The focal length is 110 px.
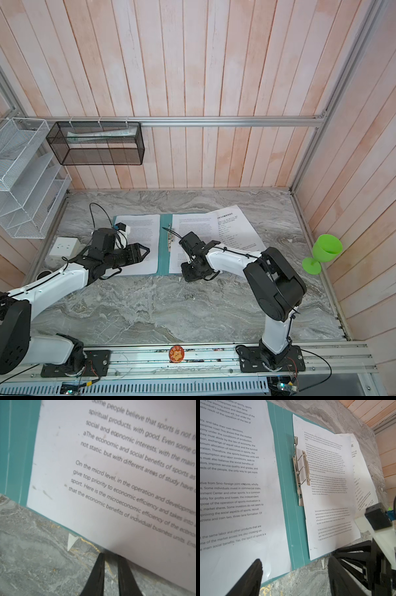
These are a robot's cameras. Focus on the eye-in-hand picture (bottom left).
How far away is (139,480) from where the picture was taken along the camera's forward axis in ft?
0.241

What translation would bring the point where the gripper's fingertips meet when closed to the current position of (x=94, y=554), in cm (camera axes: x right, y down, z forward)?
(-1.3, 0.0, 0.9)

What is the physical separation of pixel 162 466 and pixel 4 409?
0.128 m

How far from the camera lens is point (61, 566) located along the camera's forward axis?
0.121 metres

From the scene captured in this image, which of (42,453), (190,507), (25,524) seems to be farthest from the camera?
(25,524)

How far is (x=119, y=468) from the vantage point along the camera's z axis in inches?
2.99

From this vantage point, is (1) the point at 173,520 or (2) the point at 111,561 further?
(2) the point at 111,561

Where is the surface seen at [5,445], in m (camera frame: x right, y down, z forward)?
(-0.078, -0.042, 0.103)

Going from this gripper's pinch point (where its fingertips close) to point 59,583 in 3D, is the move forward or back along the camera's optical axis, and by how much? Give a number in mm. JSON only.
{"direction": "forward", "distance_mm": 33}

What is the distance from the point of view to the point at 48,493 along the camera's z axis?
0.100 metres

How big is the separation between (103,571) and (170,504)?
2.63 inches

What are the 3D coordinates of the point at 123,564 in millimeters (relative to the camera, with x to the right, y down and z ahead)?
(19, 45, 78)

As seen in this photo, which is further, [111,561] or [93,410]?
[111,561]

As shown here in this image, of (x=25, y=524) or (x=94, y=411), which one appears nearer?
(x=94, y=411)

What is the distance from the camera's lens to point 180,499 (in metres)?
0.067

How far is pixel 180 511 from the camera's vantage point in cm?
6.9

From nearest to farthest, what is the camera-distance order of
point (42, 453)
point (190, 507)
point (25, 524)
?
point (190, 507) → point (42, 453) → point (25, 524)

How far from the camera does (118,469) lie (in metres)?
0.076

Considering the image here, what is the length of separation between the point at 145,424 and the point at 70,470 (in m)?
0.060

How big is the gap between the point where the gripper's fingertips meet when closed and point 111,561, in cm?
0.8

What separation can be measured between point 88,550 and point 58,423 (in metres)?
0.101

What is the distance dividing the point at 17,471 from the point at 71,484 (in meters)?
0.053

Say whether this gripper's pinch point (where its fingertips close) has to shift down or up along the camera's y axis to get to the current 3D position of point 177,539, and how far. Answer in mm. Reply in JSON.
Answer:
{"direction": "up", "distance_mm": 21}

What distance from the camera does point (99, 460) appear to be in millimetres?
79

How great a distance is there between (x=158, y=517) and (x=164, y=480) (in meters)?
0.025

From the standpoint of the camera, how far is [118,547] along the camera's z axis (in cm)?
9.0

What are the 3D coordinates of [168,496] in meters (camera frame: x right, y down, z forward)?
(0.048, -0.001, 0.070)
